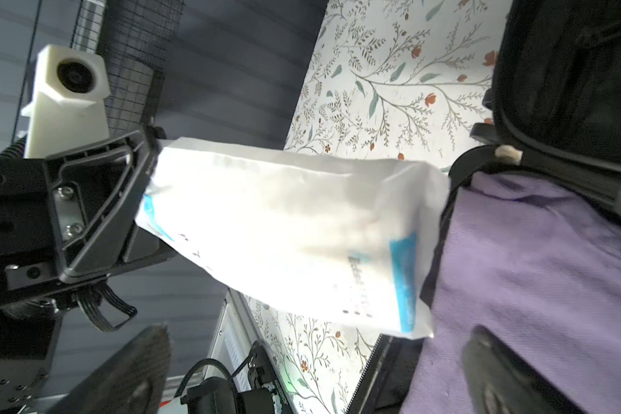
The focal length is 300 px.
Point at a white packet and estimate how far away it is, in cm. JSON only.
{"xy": [313, 231], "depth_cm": 9.9}
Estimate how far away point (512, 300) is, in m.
0.18
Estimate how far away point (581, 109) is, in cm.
17.1
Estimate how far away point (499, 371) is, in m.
0.08
